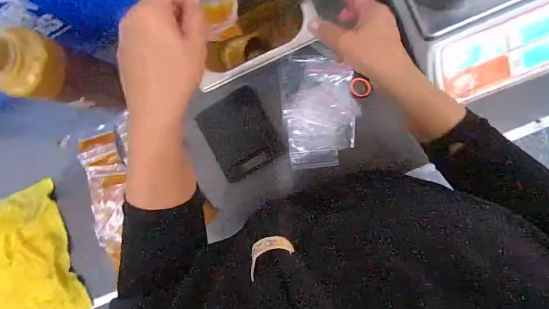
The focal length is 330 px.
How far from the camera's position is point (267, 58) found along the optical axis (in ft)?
1.475

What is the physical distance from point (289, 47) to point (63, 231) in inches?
20.54

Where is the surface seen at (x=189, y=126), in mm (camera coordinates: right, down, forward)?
(-135, -44, 525)

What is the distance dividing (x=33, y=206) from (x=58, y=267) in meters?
0.123

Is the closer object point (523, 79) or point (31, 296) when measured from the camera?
point (523, 79)

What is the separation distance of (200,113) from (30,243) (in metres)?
0.417

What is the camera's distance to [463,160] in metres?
0.353

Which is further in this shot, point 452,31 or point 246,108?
point 246,108

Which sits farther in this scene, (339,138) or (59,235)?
(59,235)

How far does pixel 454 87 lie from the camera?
44.9 cm

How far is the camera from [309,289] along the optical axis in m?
0.356

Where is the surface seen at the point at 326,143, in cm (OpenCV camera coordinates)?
(8.0, -1.7, 51.9)

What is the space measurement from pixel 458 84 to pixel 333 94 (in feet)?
0.550

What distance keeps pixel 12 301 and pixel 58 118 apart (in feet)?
1.141

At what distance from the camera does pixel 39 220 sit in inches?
24.09

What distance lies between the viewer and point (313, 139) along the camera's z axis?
1.717ft

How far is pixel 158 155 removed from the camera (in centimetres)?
27.1

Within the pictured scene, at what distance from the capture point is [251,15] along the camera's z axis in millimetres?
500

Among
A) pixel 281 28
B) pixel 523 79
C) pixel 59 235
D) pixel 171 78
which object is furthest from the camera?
pixel 59 235

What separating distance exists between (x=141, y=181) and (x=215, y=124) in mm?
264

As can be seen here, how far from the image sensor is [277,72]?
53.0 cm

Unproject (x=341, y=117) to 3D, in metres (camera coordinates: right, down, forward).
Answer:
(0.101, -0.057, 0.512)

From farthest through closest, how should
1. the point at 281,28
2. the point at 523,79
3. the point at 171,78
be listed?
the point at 281,28
the point at 523,79
the point at 171,78
